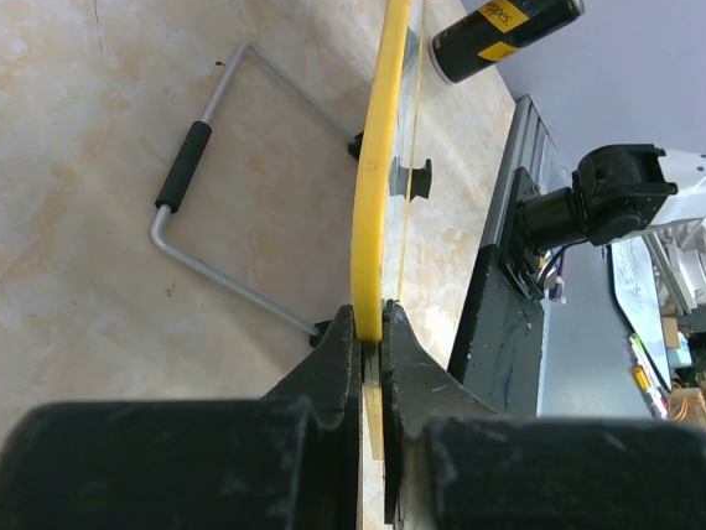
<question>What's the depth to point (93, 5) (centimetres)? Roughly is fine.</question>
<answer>22</answer>
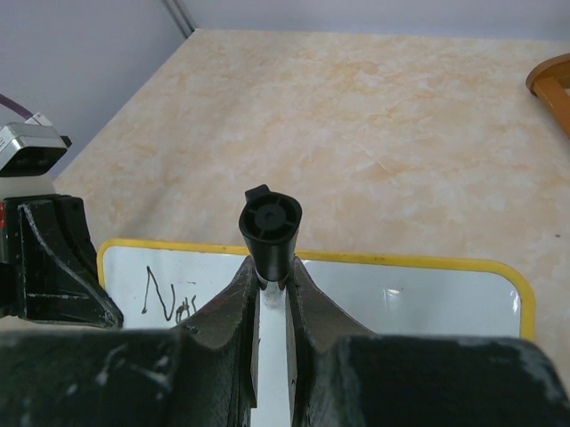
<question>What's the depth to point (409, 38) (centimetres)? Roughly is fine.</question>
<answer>52</answer>
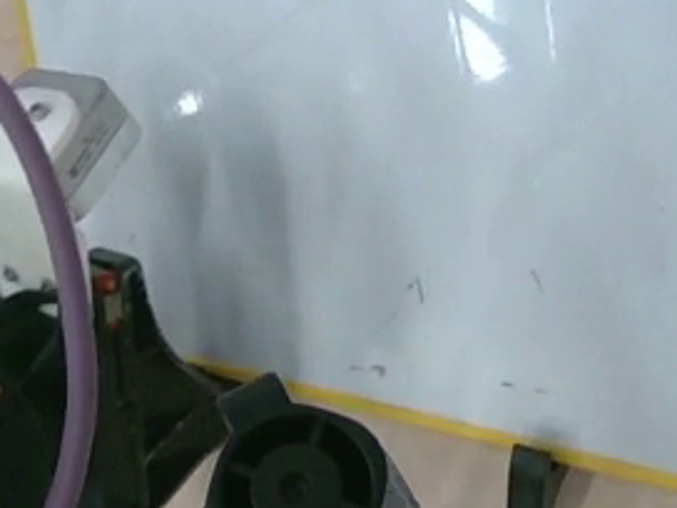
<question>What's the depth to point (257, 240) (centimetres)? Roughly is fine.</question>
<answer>37</answer>
